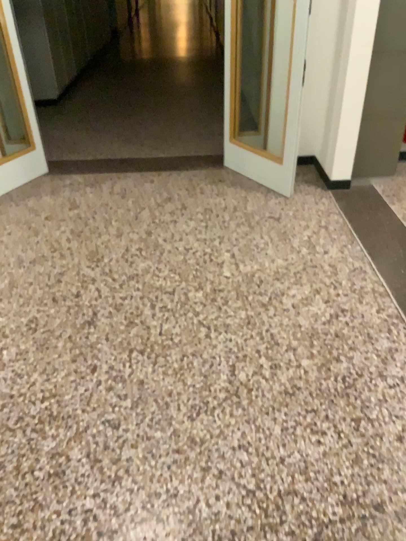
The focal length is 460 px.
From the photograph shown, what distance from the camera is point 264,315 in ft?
8.66

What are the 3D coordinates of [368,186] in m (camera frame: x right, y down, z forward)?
(1.46, -0.69, 4.01)

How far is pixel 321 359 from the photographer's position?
7.67 ft

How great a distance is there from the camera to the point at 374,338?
2.45 m

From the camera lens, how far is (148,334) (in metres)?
2.54

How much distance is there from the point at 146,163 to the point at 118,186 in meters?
0.54

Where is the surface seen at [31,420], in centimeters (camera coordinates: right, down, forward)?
(-78, 71, 208)

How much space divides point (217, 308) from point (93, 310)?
0.74 metres

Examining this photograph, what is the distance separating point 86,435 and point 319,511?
1.01 m

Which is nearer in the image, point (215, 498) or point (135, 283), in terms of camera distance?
point (215, 498)

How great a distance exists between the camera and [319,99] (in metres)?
4.07

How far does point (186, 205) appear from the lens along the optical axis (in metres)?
3.80

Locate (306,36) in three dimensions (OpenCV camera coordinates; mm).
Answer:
(829, -1815, 3611)

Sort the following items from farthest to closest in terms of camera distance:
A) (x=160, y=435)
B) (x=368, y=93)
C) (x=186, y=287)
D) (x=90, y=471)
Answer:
1. (x=368, y=93)
2. (x=186, y=287)
3. (x=160, y=435)
4. (x=90, y=471)

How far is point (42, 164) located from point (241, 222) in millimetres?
2091

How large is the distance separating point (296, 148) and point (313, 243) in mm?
1094

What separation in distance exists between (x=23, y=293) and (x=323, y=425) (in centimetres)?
194

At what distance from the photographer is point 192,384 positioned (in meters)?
2.24

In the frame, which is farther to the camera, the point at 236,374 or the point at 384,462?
the point at 236,374

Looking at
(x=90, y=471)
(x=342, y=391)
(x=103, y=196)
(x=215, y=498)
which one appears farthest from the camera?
(x=103, y=196)

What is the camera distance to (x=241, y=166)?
4.23 metres

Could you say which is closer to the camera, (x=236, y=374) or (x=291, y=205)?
(x=236, y=374)

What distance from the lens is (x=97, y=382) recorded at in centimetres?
226
